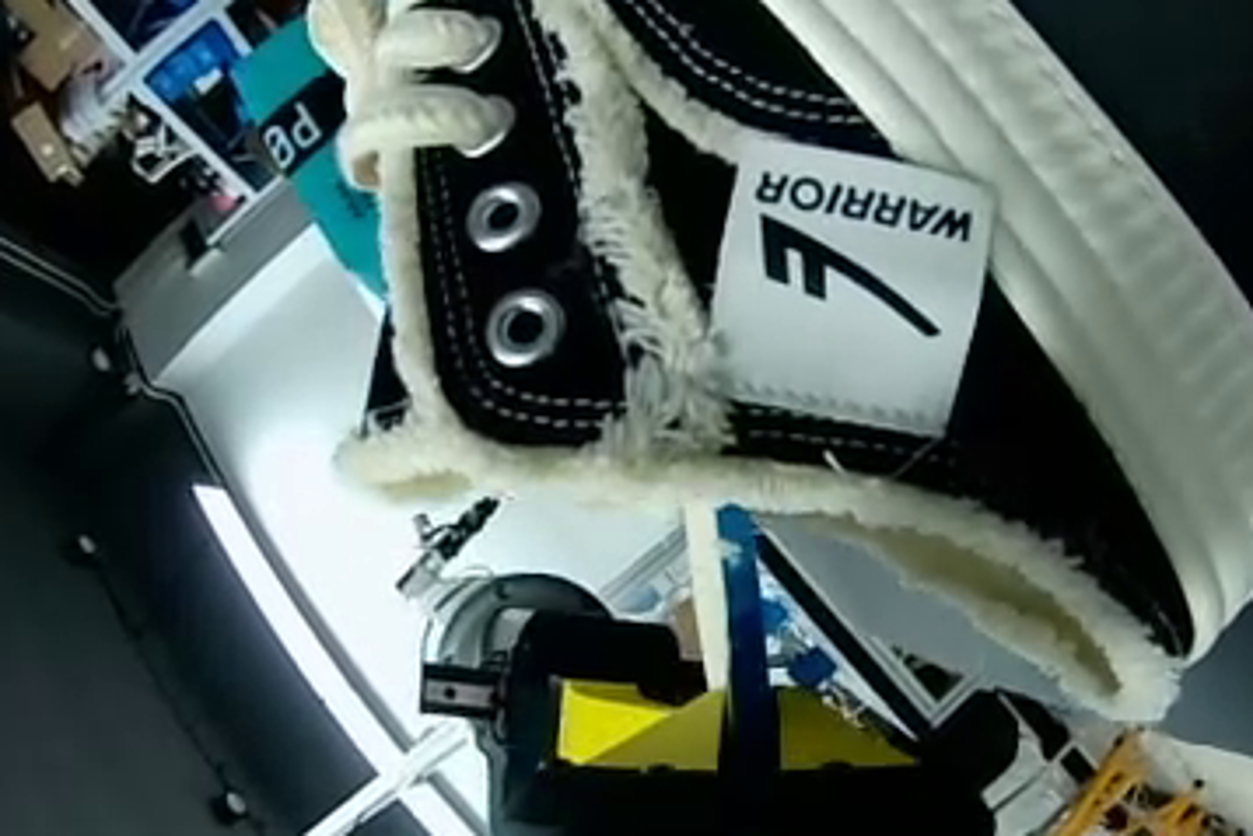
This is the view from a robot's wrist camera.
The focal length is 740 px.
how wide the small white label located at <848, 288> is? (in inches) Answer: Approximately 1.3 in
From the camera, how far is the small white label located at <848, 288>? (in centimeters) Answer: Approximately 9.3 cm
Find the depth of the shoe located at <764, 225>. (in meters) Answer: Approximately 0.094 m
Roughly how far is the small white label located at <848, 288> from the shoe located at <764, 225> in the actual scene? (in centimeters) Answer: Approximately 1.4 cm
